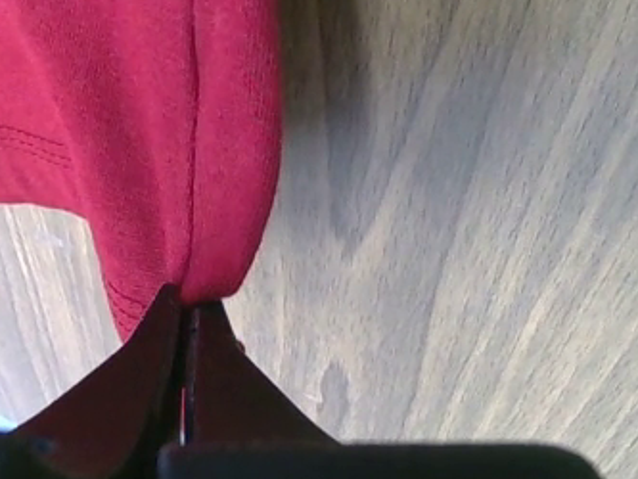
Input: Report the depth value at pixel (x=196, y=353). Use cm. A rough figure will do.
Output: 10 centimeters.
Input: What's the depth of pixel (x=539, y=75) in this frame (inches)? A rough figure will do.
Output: Close to 5 inches.
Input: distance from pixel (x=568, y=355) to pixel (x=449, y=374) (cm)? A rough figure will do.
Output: 3 centimeters
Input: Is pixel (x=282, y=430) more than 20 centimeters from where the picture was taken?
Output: No
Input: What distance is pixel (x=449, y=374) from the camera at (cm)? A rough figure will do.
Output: Looks like 21 centimeters.
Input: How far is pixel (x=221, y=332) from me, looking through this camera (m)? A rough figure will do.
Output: Roughly 0.11 meters from the viewpoint.
